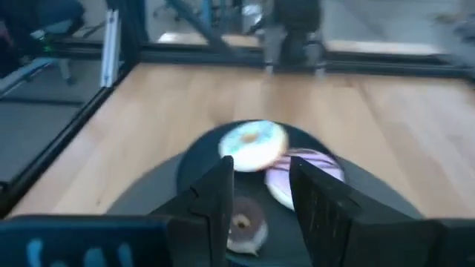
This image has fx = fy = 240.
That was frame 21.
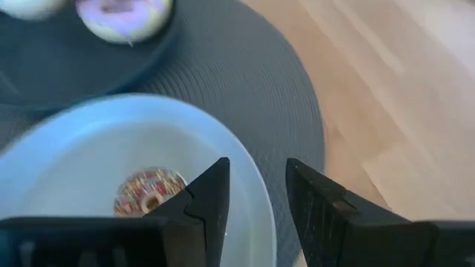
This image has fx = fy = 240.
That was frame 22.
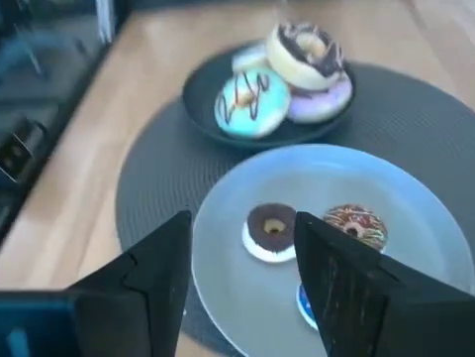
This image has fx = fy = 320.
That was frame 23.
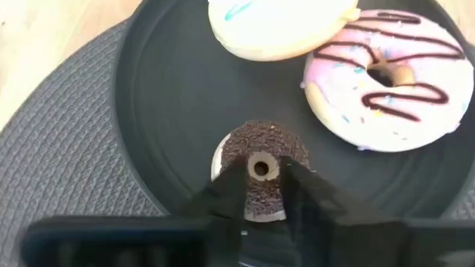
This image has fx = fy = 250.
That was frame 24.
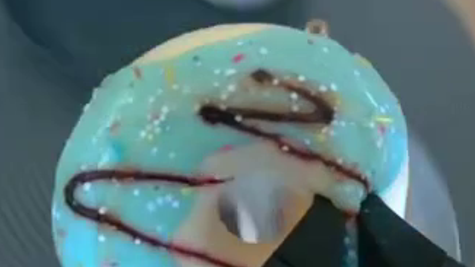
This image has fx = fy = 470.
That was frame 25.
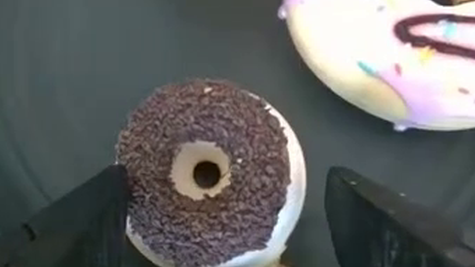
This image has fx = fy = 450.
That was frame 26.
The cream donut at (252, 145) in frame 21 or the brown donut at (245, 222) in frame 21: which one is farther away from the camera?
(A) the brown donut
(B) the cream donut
B

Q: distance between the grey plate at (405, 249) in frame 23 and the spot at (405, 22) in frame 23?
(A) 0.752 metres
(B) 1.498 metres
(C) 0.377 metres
C

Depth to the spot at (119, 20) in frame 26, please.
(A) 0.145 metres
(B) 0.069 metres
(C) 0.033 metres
A

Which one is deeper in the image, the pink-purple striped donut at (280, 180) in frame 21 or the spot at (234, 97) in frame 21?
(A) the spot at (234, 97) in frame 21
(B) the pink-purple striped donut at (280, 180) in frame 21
A

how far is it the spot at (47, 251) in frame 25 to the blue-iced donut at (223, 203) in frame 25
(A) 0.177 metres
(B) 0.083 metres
A

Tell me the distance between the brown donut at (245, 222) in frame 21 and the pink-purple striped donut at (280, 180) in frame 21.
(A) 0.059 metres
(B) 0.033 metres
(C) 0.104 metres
A

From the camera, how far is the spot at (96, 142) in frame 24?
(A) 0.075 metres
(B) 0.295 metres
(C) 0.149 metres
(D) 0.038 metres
C

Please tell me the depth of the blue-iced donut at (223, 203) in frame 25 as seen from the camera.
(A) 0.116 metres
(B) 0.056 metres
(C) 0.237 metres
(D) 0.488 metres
A

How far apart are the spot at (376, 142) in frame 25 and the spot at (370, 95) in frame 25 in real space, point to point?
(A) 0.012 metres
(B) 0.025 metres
A

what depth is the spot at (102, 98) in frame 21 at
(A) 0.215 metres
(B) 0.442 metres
B

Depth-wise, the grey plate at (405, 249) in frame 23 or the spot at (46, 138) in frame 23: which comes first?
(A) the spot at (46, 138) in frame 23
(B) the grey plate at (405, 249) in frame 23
B

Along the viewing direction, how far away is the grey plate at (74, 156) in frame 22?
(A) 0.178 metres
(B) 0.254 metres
A

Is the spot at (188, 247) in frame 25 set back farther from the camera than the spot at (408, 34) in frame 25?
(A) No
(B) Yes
A

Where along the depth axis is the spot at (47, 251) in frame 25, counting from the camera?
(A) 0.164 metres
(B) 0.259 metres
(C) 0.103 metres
B

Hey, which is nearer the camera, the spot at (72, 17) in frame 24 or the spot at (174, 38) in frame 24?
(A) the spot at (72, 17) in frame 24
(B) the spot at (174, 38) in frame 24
B

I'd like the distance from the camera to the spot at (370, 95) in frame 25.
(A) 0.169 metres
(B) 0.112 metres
B

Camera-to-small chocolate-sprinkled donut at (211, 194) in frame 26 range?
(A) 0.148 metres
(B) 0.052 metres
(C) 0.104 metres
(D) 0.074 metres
C

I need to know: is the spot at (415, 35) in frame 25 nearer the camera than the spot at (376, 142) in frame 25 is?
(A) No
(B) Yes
A

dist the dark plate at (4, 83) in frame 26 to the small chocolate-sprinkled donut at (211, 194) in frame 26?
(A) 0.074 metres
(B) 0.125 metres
A

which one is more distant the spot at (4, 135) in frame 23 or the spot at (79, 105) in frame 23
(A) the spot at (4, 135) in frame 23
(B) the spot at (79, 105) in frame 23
B

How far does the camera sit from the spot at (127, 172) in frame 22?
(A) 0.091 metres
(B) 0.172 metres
B

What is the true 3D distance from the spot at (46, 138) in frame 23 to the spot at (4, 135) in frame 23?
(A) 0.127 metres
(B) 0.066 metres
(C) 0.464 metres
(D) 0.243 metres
B

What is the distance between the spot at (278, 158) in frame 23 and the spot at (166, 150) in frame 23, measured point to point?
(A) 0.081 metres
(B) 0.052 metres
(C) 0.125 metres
C

